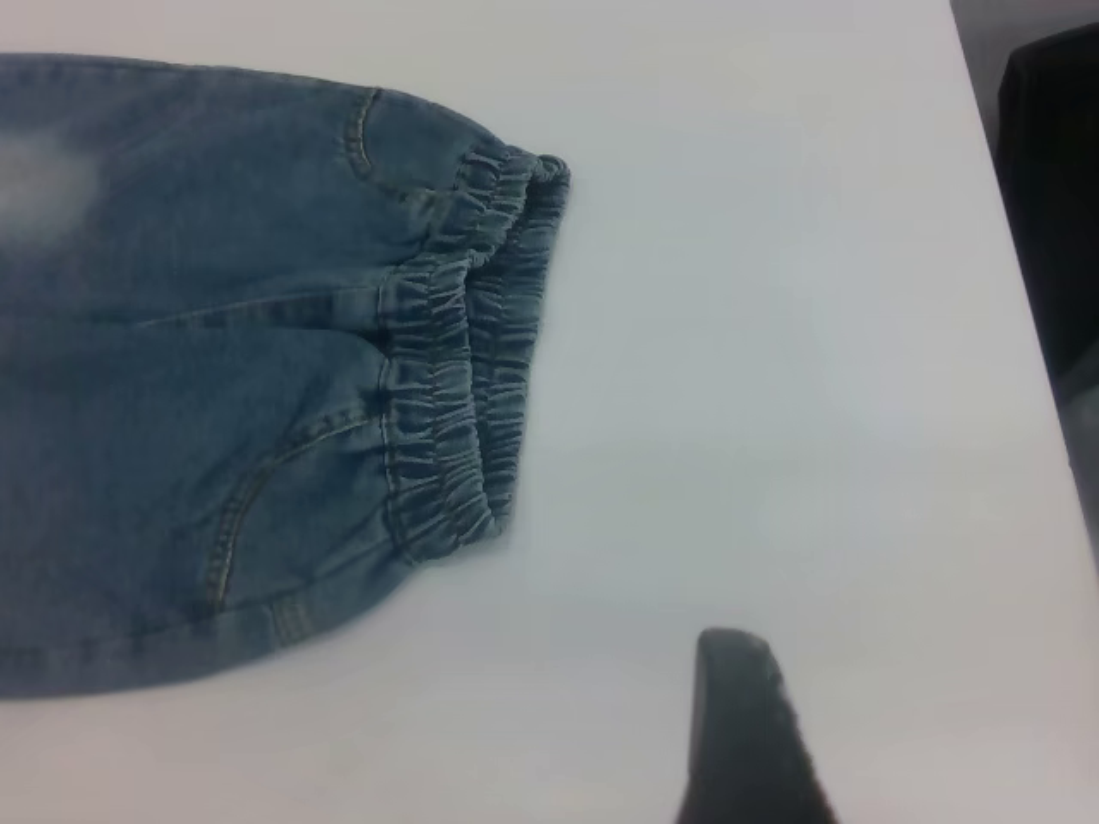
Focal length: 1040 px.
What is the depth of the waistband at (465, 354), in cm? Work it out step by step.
Physical size ≈ 6.8 cm
Edges: (393, 341), (530, 366)
Apparent size = √((530 - 393)² + (366 - 341)²) = 139 px
Distance = focal length × physical size / apparent size = 1040 × 6.8 / 139 = 50.9 cm
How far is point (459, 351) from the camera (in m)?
0.51
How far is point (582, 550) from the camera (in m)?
0.46
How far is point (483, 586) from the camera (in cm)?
45.5
